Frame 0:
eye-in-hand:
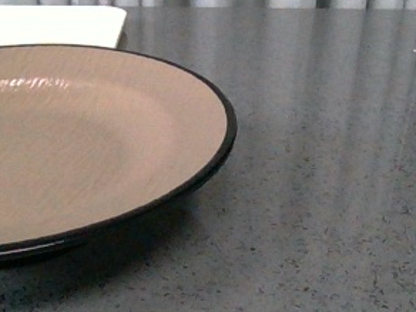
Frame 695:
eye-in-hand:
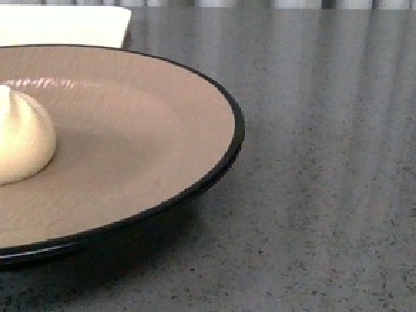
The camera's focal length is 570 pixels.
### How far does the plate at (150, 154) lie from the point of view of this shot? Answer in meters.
0.285

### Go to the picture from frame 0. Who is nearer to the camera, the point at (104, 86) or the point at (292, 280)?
point at (292, 280)

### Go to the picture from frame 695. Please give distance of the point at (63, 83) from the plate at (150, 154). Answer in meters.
0.096

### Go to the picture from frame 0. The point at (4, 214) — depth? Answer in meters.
0.253

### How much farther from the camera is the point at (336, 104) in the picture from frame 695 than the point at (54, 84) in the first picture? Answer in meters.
0.079

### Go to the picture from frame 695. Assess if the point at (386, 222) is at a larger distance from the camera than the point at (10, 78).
No.

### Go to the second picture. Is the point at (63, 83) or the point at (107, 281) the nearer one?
point at (107, 281)

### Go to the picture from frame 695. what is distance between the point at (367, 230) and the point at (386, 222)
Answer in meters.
0.013

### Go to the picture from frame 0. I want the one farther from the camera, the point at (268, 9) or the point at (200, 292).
point at (268, 9)

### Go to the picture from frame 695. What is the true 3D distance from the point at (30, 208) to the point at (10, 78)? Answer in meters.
0.123

